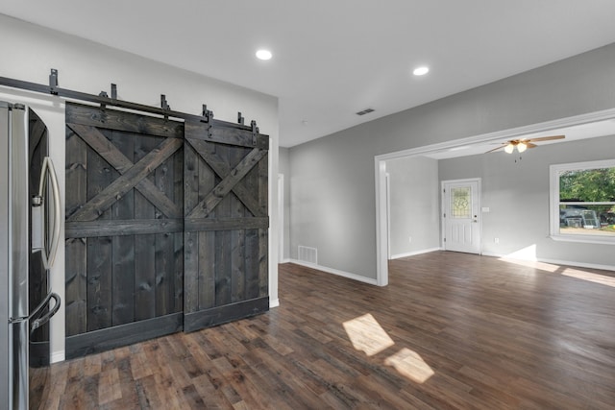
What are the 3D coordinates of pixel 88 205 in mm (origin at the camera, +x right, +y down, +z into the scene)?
(-1925, 0, 2494)

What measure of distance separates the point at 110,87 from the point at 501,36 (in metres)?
3.53

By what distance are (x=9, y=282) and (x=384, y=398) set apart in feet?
7.42

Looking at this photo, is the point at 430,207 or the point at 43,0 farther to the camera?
the point at 430,207

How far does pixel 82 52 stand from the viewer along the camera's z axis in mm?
2506

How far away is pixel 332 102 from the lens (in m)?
4.01

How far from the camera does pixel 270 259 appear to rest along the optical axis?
3680mm

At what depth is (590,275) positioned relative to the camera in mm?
5207

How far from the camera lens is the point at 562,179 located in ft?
20.5

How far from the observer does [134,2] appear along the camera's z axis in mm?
2062

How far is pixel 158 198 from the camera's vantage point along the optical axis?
2.83 m

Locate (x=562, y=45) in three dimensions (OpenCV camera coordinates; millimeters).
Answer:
(2364, -1478, 2625)

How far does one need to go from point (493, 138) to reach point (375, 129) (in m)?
1.84

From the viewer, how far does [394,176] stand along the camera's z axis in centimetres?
712

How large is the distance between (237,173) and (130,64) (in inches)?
56.7

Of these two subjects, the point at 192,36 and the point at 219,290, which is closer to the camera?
the point at 192,36

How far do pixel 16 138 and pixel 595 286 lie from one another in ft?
22.8

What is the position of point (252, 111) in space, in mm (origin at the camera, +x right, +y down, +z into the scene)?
(-691, -1166, 3543)

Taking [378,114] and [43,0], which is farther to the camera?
[378,114]

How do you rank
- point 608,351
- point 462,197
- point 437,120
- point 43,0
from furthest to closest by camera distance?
point 462,197 > point 437,120 > point 608,351 > point 43,0

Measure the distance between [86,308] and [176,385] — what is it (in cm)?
116

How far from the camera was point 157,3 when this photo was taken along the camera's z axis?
6.81 ft

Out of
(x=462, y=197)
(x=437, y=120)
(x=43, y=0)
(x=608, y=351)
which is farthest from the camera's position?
(x=462, y=197)
